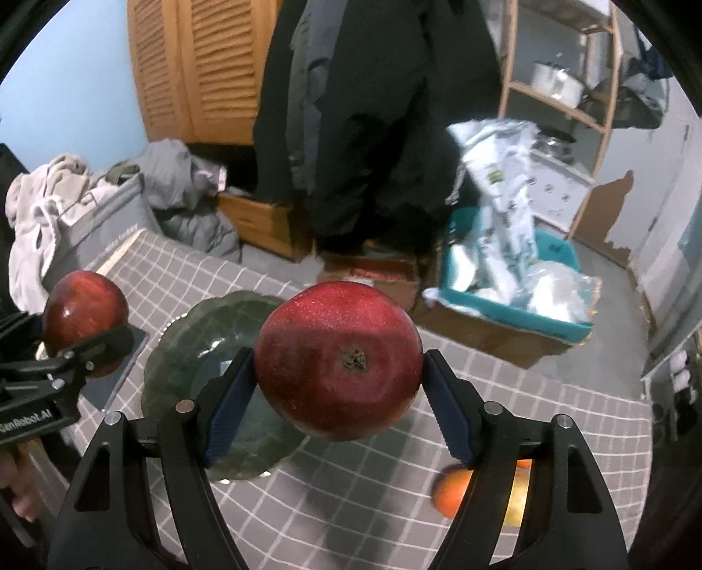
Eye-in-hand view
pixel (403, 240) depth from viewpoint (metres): 0.853
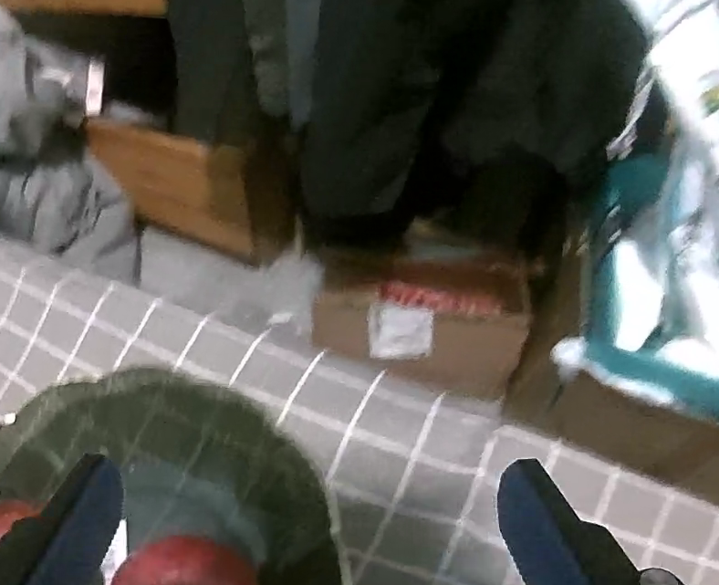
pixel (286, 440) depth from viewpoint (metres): 0.272
